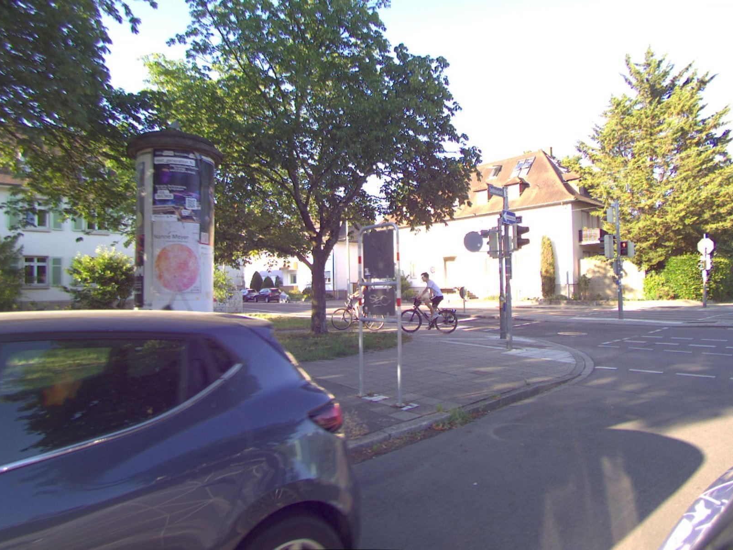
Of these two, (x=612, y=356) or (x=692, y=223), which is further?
(x=692, y=223)

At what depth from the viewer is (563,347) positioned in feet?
36.0

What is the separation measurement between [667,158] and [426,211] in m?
23.7

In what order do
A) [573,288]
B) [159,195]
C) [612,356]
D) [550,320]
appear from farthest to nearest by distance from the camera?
[573,288]
[550,320]
[612,356]
[159,195]

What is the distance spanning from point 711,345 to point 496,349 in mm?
4949

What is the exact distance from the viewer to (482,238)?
13028mm

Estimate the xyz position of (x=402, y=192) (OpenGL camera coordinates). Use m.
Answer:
(1.06, 2.38, -13.68)

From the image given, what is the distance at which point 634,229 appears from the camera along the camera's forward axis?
3015 centimetres

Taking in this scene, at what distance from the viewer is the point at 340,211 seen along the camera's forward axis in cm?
1497

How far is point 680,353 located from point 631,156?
26.9 m

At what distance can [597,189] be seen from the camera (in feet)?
112

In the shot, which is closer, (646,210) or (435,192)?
(435,192)

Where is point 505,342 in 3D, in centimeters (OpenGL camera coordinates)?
(348, -164, -1163)

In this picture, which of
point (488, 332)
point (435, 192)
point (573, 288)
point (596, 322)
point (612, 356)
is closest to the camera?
point (612, 356)

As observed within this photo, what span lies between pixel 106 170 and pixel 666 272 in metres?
33.7

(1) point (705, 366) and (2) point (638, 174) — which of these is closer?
(1) point (705, 366)

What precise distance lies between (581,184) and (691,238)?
8.98 meters

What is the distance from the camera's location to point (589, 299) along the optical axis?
31.9 meters

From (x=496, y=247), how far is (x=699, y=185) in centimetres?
2733

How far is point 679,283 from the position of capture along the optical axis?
99.9ft

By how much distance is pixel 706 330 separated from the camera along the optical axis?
13.8 m

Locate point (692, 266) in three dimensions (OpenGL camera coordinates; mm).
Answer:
(20766, 540, -29814)

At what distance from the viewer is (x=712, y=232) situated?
30.2 metres
